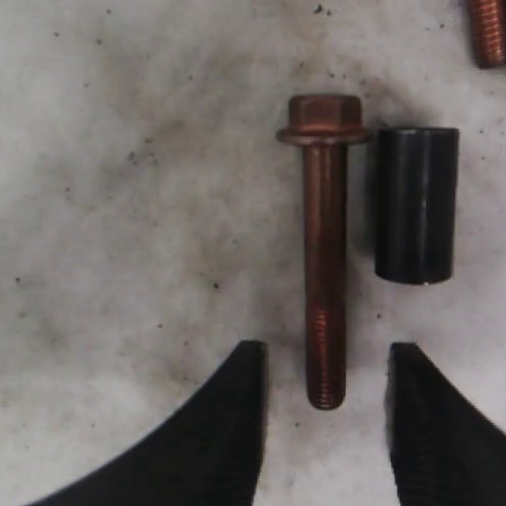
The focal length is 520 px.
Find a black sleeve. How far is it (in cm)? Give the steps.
Position in the image: (417, 206)
Endpoints: (410, 284), (418, 127)
Size in pixels = sqrt((418 - 410)^2 + (284 - 127)^2) = 157 px
Actual size ≈ 3.4 cm
Depth = focal length * actual size / size in pixels = 520 * 3.4 / 157 = 11.3 cm
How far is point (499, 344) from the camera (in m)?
0.141
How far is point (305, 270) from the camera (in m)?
0.120
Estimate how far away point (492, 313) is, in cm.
13.9
